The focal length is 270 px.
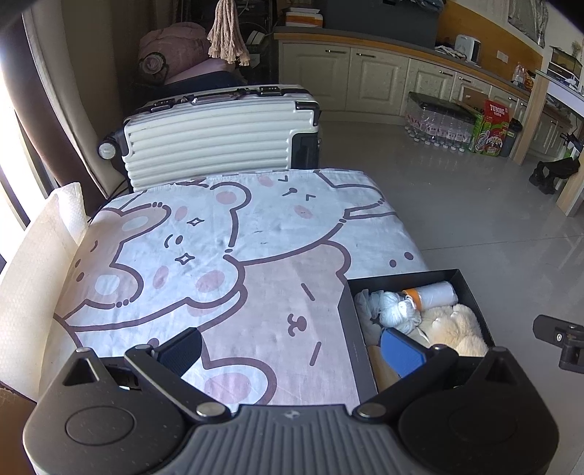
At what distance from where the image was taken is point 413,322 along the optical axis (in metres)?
0.352

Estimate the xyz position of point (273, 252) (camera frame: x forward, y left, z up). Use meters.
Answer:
(0.475, 0.030, 0.024)

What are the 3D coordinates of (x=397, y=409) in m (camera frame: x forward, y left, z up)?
(0.060, -0.028, -0.037)

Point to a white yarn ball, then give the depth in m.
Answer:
(396, 311), 0.346 m

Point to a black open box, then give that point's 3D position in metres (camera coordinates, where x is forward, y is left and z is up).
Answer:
(469,296), at (0.348, -0.271, -0.046)

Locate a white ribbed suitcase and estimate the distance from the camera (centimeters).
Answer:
[219, 139], 56.2 centimeters

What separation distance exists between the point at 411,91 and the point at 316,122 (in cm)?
112.9

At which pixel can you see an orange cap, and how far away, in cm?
[414, 297], 36.5 cm

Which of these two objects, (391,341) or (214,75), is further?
(214,75)

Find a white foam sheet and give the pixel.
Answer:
(40, 256)

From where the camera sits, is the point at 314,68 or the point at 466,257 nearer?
the point at 466,257

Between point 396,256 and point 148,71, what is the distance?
0.813 metres

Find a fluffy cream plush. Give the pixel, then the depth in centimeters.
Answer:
(453,325), 31.0 centimeters

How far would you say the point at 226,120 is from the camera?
532 mm

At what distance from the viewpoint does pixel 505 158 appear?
1.314 metres

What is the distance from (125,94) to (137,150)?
343 mm

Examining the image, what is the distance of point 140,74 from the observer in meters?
0.558

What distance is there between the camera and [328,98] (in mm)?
1253

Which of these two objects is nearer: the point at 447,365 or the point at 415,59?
the point at 447,365

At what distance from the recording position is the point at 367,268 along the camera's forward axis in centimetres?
45.7

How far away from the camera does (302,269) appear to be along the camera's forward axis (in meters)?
0.452

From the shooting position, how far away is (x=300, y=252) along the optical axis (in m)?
0.476

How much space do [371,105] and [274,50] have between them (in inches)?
24.34
